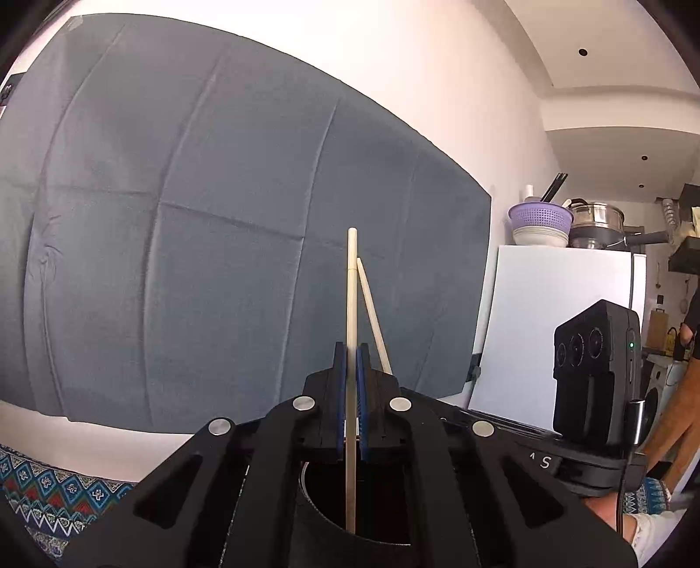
Input: how far apart the spot at pixel x=541, y=174 and the spot at pixel x=131, y=178
In centimetres, please. Just the number.
Output: 178.3
Input: how far away is the spot at pixel x=268, y=312 from the spot at pixel x=458, y=128
In centimetres, please. Just the number.
Output: 67.7
Input: Could you estimate how far the spot at pixel x=131, y=178 is from the camera? In centimetres, please. Just the number.
Output: 22.6
Input: the depth at the spot at pixel x=435, y=310? In centimetres, please. Just the number.
Output: 59.1
Input: For my depth test, please say which of the spot at pixel x=268, y=312 and the spot at pixel x=458, y=128 is the farther object.
Output: spot at pixel x=458, y=128
